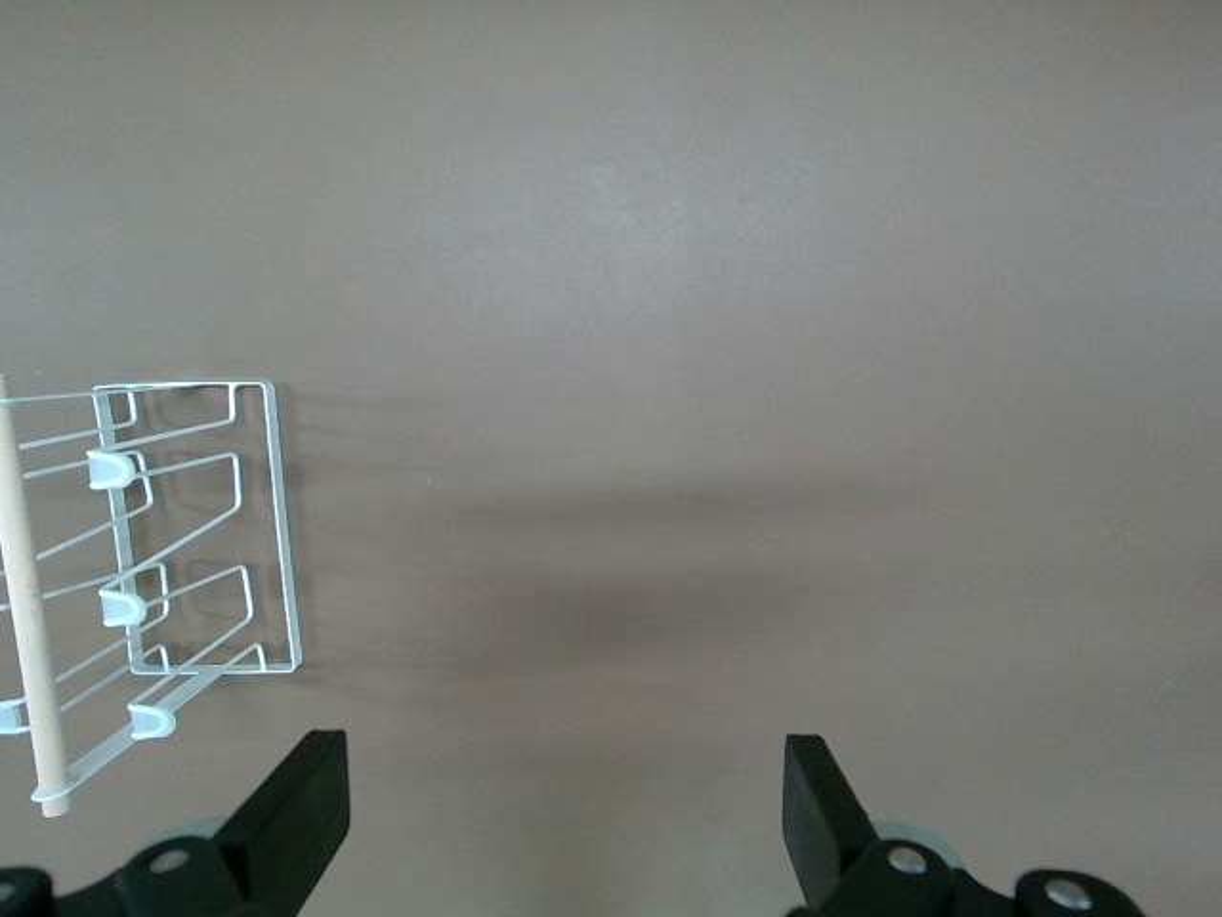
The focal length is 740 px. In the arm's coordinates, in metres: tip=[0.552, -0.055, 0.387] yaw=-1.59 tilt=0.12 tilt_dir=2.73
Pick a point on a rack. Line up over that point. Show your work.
Rack: pixel (111, 600)
Where the gripper would land: (626, 446)
Error right in the image ≈ -0.286 m
Error up in the image ≈ -0.056 m
Image right, in the arm's axes = (cos(yaw), sin(yaw)) = (cos(-1.59), sin(-1.59)) = (-0.019, -1.000)
Image up, in the arm's axes = (-sin(yaw), cos(yaw)) = (1.000, -0.019)
Move = error right × image right + error up × image up = -0.286 × (-0.019, -1.000) + (-0.056) × (1.000, -0.019) = (-0.051, 0.287) m
Goal = tip + move = (0.552, -0.055) + (-0.051, 0.287) = (0.501, 0.232) m
Length of the move = √((-0.051)² + 0.287²) = 0.291 m
Lined up before the move (within 0.02 m)? 0.291 ≥ 0.02, so no
